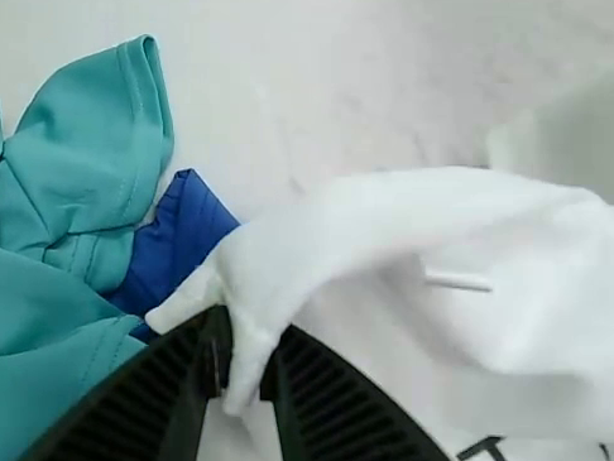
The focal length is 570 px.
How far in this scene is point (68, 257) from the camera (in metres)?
0.232

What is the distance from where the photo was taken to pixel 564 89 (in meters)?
0.230

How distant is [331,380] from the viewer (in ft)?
0.351

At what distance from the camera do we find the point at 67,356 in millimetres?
187

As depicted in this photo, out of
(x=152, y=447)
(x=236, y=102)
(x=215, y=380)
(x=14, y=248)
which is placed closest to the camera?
(x=152, y=447)

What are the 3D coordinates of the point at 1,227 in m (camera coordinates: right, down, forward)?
(-0.122, -0.001, 0.223)

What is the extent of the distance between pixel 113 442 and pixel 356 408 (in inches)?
1.59

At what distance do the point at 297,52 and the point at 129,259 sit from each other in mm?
123

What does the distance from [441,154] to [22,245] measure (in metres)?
0.173

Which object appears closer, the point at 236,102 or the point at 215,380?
the point at 215,380

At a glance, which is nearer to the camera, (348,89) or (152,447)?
(152,447)

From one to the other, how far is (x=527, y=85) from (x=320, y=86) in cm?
8.6

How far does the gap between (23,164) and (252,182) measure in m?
0.098

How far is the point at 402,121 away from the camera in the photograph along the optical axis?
0.806 ft

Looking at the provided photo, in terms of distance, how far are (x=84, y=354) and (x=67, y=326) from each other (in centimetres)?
3.2

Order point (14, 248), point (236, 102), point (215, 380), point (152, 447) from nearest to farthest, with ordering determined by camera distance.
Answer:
point (152, 447)
point (215, 380)
point (14, 248)
point (236, 102)

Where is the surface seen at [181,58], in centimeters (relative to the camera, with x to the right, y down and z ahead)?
(-6.3, -8.7, 28.7)

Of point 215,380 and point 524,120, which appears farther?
point 524,120

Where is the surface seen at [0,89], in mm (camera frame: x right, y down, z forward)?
(-175, -81, 318)

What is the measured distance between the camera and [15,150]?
0.800 feet

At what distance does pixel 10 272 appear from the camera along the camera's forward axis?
8.19 inches

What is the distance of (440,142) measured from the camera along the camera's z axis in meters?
0.239

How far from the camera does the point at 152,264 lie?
0.245 m
